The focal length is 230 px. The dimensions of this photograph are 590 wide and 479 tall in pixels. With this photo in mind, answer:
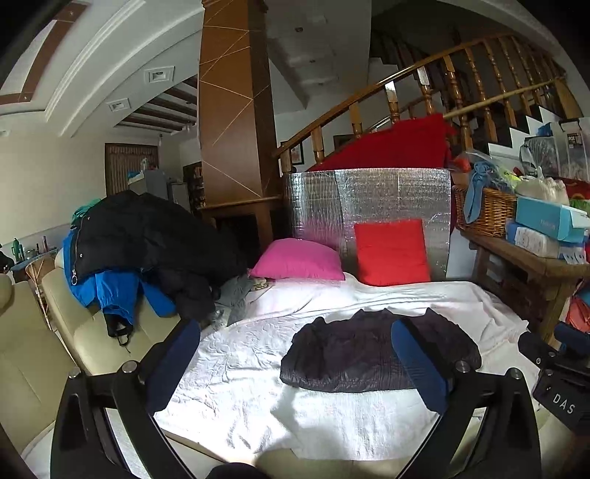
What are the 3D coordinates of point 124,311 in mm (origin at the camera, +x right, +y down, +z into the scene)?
(-483, 165, 488)

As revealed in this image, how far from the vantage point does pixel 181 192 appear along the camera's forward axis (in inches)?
178.20

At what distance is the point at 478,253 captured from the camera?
1083 millimetres

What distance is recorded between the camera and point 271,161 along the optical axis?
4.212 feet

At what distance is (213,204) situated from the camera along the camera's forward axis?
1218 millimetres

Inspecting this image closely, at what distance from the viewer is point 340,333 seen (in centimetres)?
62.7

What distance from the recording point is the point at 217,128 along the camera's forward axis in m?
1.100

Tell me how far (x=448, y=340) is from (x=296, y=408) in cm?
44.1

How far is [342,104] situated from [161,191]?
410.7 centimetres

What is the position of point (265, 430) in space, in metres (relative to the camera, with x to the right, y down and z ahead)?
(-0.062, 0.381, 0.369)

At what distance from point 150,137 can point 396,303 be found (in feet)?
18.158

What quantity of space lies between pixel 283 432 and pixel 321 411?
0.330 ft

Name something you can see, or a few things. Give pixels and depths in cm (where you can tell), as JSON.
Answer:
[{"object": "cream sofa", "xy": [37, 350]}, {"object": "cluttered wooden table", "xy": [535, 265]}, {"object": "pink pillow", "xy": [299, 260], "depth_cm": 93.9}, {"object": "white sheet", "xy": [240, 369], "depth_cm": 57.5}, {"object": "dark quilted jacket", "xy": [350, 361], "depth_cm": 48.0}]

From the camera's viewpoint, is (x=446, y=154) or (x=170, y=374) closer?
(x=170, y=374)

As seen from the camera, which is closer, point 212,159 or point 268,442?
point 268,442

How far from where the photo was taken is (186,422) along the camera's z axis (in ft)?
1.255

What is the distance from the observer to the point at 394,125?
1.075 meters

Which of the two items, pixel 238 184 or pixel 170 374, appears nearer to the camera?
pixel 170 374
